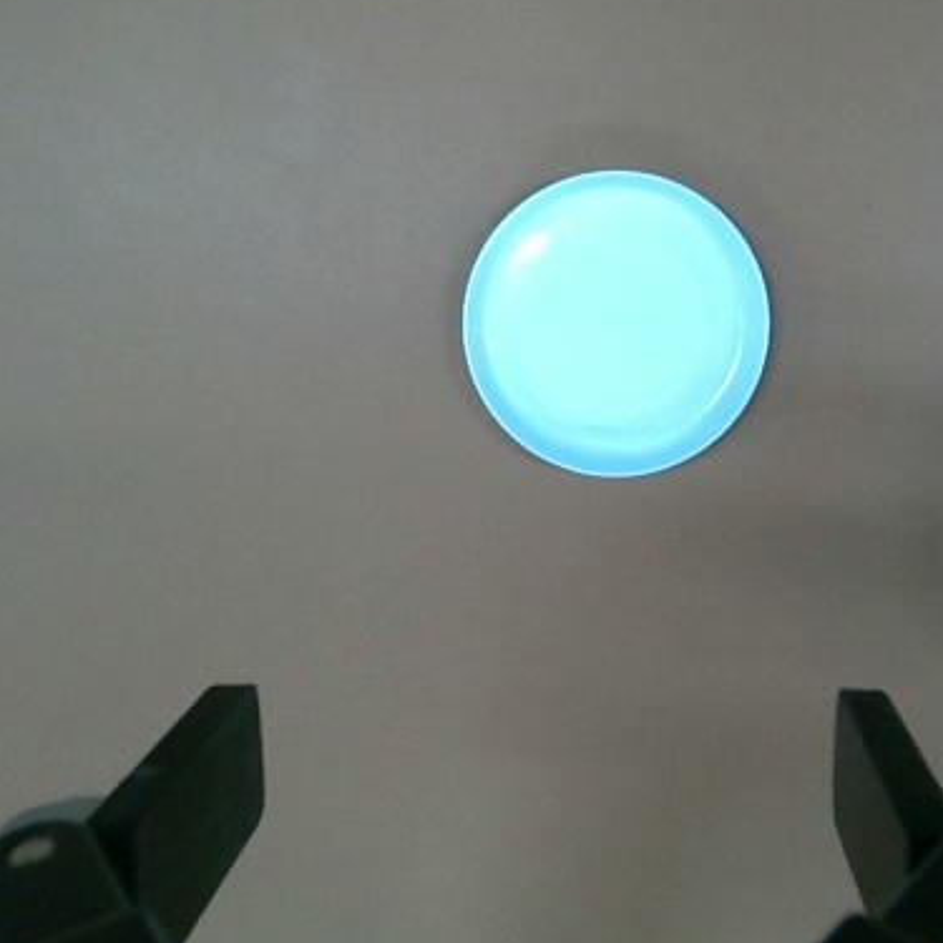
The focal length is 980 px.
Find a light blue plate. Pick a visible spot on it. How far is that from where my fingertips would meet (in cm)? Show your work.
Where the fingertips would meet: at (547, 744), depth: about 16.4 cm
Light blue plate: at (614, 315), depth: about 60.4 cm
Ahead = object depth - fingertip depth = 60.4 - 16.4 = 44.0 cm
Right of the fingertips: about 1.4 cm
Down from the fingertips: about -9.9 cm
Total distance = sqrt(ahead^2 + right^2 + down^2) = sqrt(44.0^2 + 1.4^2 + (-9.9)^2) = 45.1 cm
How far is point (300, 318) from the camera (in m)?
0.609
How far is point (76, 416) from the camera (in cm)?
61.5
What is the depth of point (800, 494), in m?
0.621
